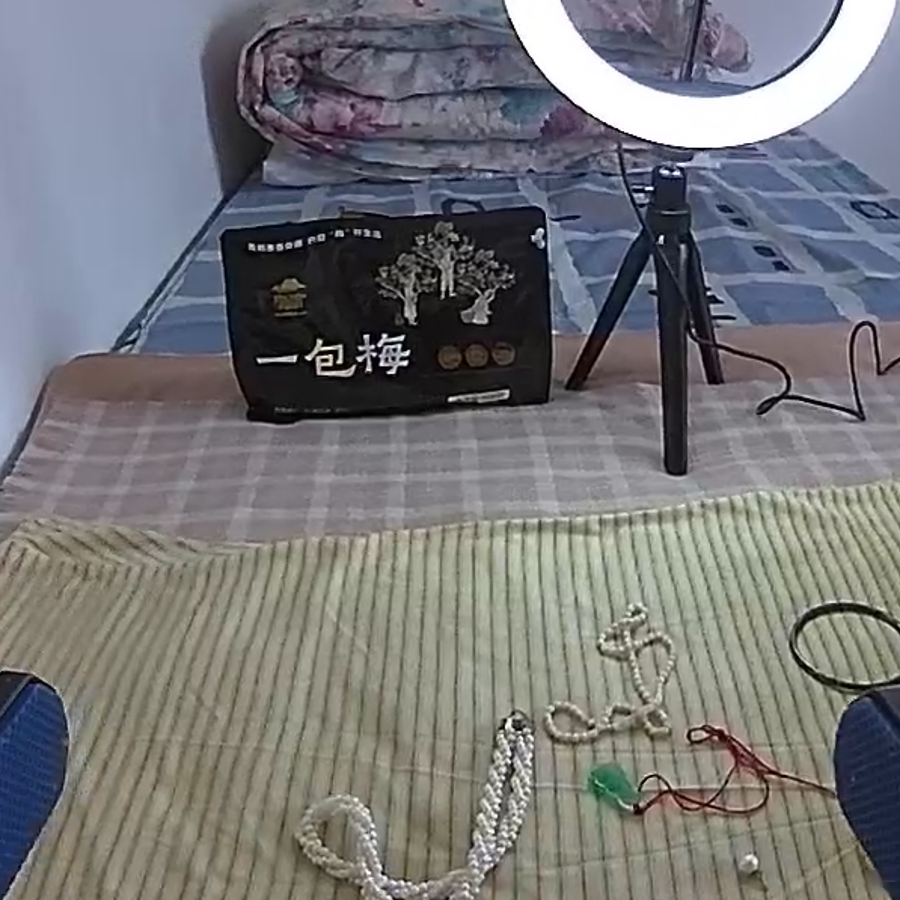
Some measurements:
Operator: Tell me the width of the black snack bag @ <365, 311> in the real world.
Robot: 14.3 cm
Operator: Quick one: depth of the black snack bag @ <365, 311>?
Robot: 66.0 cm
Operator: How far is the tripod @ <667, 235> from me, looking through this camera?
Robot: 60.7 cm
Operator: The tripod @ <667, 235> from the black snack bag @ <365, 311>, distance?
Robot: 21.8 cm
